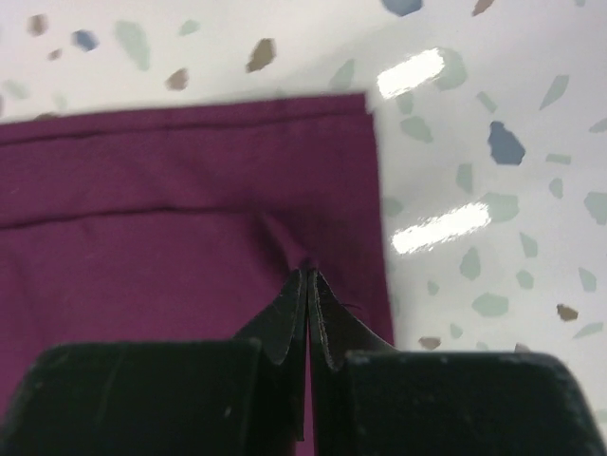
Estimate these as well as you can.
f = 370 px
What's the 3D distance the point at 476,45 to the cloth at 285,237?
0.11m
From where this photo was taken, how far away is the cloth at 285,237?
0.18m
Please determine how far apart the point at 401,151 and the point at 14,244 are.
0.19m
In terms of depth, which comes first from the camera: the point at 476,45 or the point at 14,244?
the point at 476,45
